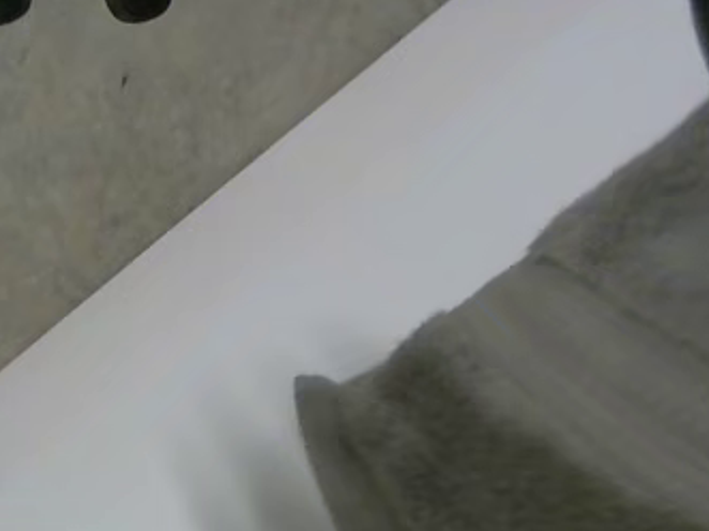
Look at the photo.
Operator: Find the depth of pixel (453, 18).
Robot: I'd estimate 0.601 meters.
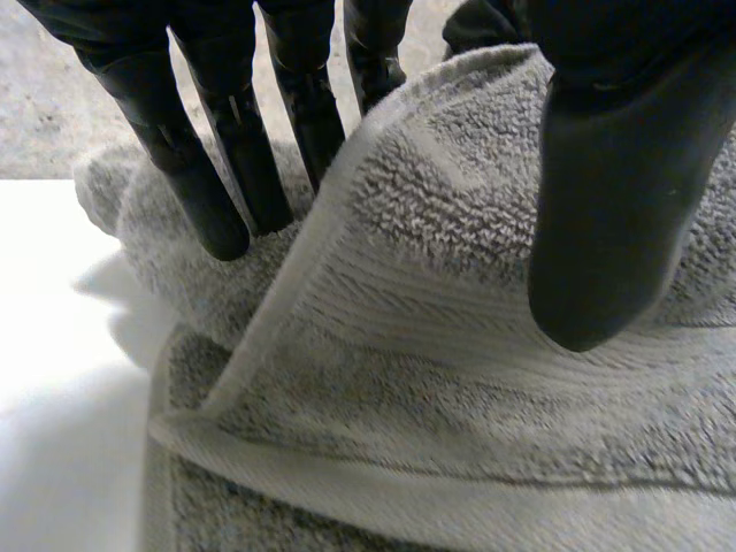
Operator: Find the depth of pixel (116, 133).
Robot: I'd estimate 0.626 meters.
